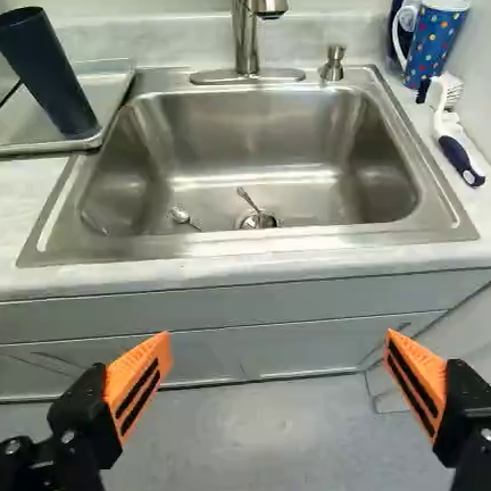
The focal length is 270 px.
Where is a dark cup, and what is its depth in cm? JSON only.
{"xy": [23, 34], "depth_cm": 35.7}
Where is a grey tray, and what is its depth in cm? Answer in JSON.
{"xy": [21, 129], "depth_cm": 50.9}
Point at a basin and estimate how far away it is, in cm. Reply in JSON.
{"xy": [329, 159], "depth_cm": 71.7}
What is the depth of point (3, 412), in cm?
93.5
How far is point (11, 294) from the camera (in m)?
0.339
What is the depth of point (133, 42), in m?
0.593
